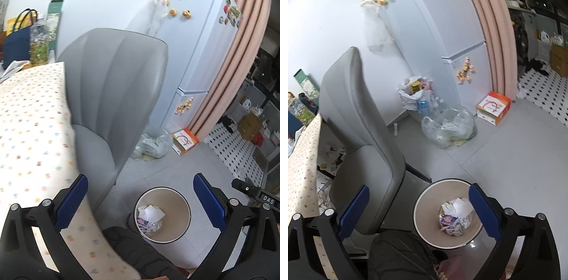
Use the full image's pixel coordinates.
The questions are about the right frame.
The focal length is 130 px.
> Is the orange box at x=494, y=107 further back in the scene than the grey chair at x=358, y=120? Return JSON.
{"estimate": true}
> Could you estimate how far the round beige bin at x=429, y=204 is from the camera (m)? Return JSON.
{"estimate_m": 0.481}
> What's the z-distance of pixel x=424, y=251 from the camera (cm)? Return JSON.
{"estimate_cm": 29.4}
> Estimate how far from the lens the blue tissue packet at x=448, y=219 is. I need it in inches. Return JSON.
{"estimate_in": 20.5}
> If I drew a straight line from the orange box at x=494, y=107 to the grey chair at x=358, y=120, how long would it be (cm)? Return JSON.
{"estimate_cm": 95.6}
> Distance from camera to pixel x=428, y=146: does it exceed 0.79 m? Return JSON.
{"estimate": true}
